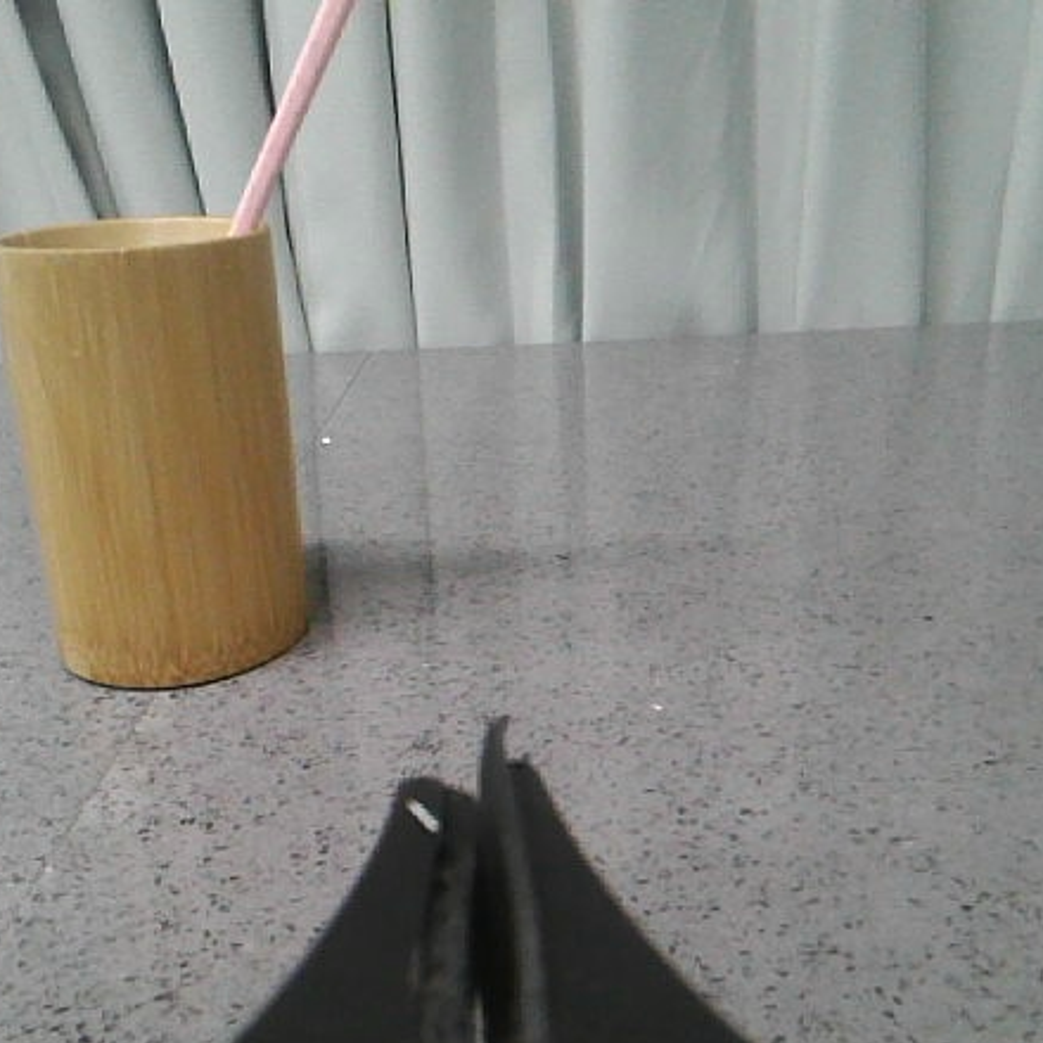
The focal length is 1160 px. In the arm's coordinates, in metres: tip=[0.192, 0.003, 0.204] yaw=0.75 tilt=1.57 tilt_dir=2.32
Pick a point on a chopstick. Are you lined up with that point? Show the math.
Chopstick: pixel (295, 117)
Spot straight below the gripper: below the picture
Error right in the picture ≈ -0.041 m
Error up in the picture ≈ 0.251 m
Picture right, in the arm's axes = (cos(yaw), sin(yaw)) = (cos(0.75), sin(0.75)) = (0.732, 0.682)
Picture up, in the arm's axes = (-sin(yaw), cos(yaw)) = (-0.682, 0.732)
Move = error right × picture right + error up × picture up = -0.041 × (0.732, 0.682) + 0.251 × (-0.682, 0.732) = (-0.201, 0.156) m
Goal = tip + move = (0.192, 0.003) + (-0.201, 0.156) = (-0.009, 0.159) m
Distance to move = √((-0.201)² + 0.156²) = 0.254 m
Lined up (within 0.02 m)? 0.254 ≥ 0.02, so no
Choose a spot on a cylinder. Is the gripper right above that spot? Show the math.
Cylinder: pixel (155, 446)
Spot straight below the gripper: below the picture
Error right in the picture ≈ -0.088 m
Error up in the picture ≈ 0.216 m
Picture right, in the arm's axes = (cos(yaw), sin(yaw)) = (cos(0.75), sin(0.75)) = (0.732, 0.682)
Picture up, in the arm's axes = (-sin(yaw), cos(yaw)) = (-0.682, 0.732)
Move = error right × picture right + error up × picture up = -0.088 × (0.732, 0.682) + 0.216 × (-0.682, 0.732) = (-0.212, 0.098) m
Goal = tip + move = (0.192, 0.003) + (-0.212, 0.098) = (-0.020, 0.101) m
Distance to move = √((-0.212)² + 0.098²) = 0.234 m
Lined up (within 0.02 m)? 0.234 ≥ 0.02, so no
